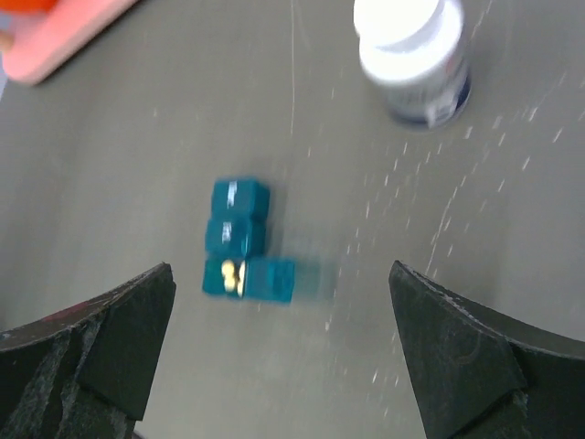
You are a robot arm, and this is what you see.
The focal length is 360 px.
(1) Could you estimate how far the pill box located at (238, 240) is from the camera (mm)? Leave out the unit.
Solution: 254
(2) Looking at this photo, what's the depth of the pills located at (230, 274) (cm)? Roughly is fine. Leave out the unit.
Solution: 26
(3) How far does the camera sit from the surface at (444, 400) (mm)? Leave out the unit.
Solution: 99
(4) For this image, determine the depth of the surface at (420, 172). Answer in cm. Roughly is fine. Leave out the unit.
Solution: 22
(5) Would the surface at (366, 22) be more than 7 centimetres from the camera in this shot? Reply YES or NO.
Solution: YES
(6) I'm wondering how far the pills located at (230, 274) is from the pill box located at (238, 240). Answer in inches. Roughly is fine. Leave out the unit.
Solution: 1
